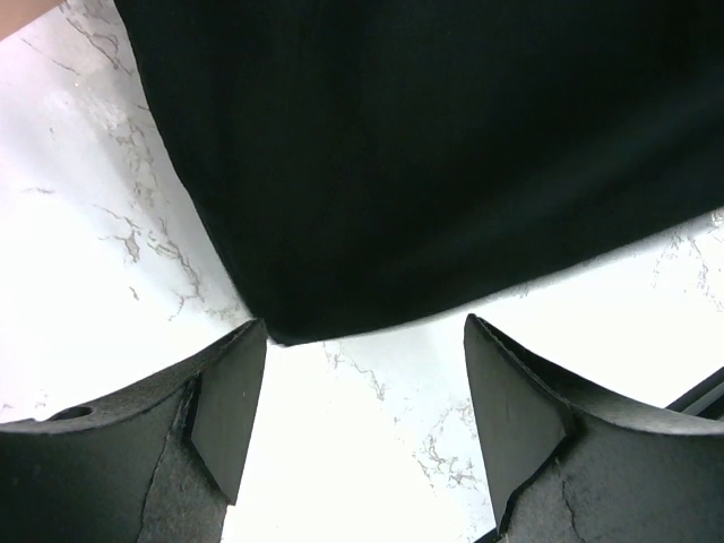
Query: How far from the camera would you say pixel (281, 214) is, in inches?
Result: It's roughly 8.0 inches from the lens.
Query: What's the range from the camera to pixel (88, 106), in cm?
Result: Estimated at 17.7 centimetres.
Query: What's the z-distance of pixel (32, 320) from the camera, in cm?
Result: Approximately 19.3 centimetres.
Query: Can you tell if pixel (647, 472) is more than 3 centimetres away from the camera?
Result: yes
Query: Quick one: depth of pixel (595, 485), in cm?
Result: 6.4 centimetres or so.
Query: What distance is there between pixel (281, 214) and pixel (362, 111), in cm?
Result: Around 5.9 centimetres, point to point.
